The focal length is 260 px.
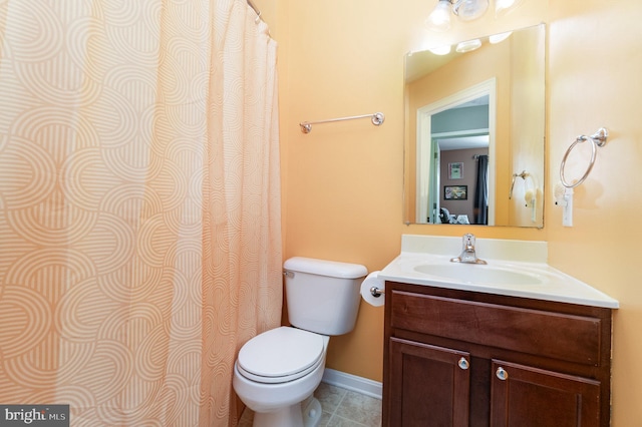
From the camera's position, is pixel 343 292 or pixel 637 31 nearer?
pixel 637 31

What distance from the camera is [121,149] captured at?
0.72m

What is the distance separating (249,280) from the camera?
4.20 feet

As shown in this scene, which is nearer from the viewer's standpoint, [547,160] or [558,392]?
[558,392]

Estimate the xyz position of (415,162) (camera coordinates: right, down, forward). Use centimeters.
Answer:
(51, -27, 137)

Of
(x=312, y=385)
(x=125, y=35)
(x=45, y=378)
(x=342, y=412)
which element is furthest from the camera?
(x=342, y=412)

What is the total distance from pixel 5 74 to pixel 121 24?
12.3 inches

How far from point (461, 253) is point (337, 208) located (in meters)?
0.69

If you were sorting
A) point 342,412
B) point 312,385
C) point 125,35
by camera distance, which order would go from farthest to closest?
1. point 342,412
2. point 312,385
3. point 125,35

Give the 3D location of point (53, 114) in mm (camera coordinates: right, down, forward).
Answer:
(-624, -231, 597)

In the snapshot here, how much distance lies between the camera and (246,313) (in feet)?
4.10

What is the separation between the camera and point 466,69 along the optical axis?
49.8 inches

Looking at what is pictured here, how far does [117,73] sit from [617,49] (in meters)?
1.37

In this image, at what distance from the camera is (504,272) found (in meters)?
1.08

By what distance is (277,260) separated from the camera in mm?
1449

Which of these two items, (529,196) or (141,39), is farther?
(529,196)

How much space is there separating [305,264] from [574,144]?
3.96 ft

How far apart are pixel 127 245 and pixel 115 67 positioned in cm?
49

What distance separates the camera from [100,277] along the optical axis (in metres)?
0.68

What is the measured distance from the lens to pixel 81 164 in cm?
64

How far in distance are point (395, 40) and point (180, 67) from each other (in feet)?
3.69

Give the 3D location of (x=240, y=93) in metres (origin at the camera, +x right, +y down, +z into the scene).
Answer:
(-0.36, -0.54, 1.15)

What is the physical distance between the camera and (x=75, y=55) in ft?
2.04
